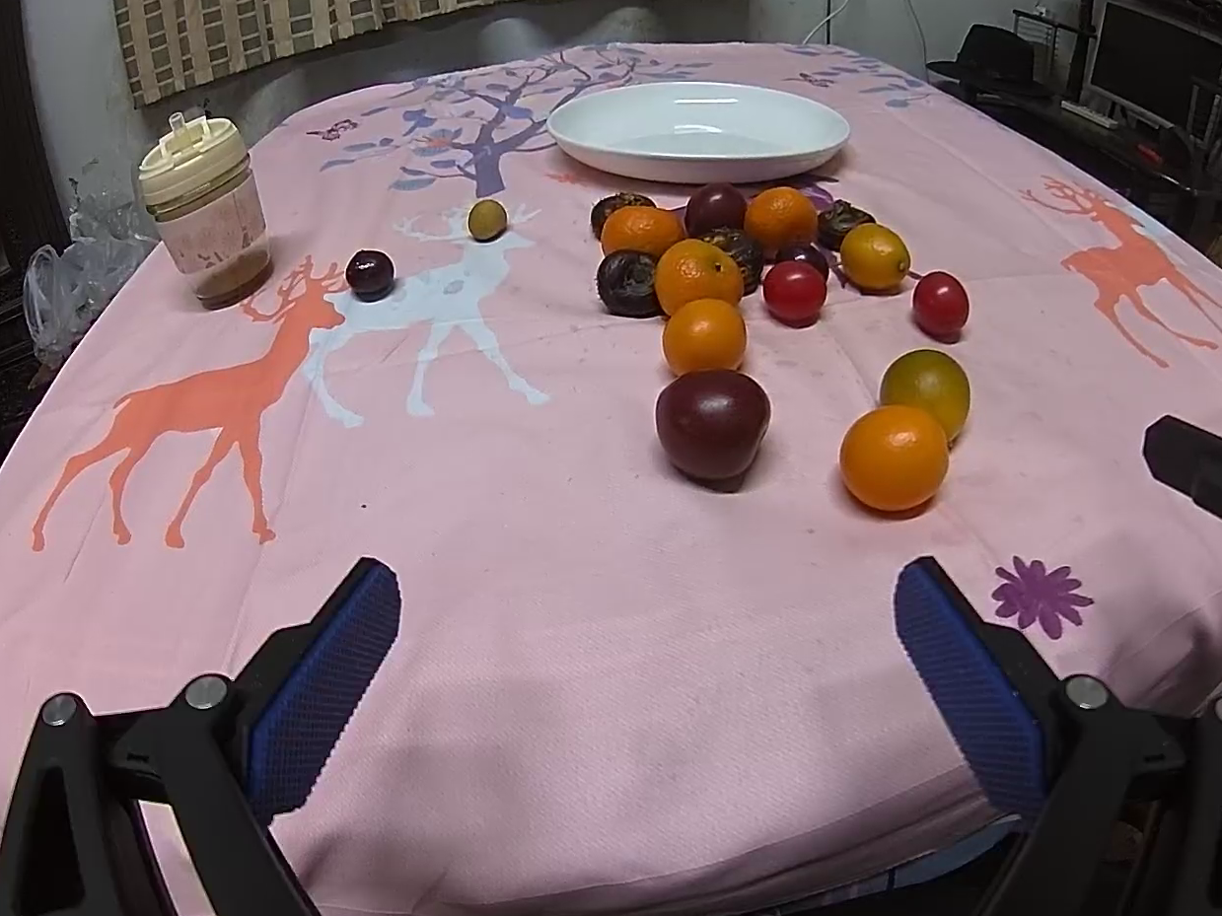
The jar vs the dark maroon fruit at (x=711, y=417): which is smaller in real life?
dark maroon fruit
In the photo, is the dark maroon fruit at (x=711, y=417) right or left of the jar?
right
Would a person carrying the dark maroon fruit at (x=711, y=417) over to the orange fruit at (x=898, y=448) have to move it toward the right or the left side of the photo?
right
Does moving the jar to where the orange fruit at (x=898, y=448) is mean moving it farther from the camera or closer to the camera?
closer
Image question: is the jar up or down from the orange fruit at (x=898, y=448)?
up
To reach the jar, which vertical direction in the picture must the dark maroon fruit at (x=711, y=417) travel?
up
